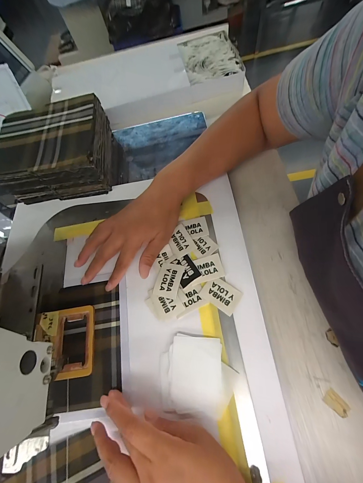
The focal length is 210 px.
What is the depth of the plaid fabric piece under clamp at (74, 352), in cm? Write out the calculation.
Endpoints: (77, 286), (85, 409)
True size ≈ 16.6 cm
Size in pixels = √((85 − 77)² + (409 − 286)²) = 123 px
Depth = focal length × true size / size in pixels = 210 × 16.6 / 123 = 28.3 cm
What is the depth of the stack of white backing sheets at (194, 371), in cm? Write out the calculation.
Endpoints: (196, 336), (196, 416)
True size ≈ 9.3 cm
Size in pixels = 416 − 336 = 80 px
Depth = focal length × true size / size in pixels = 210 × 9.3 / 80 = 24.4 cm
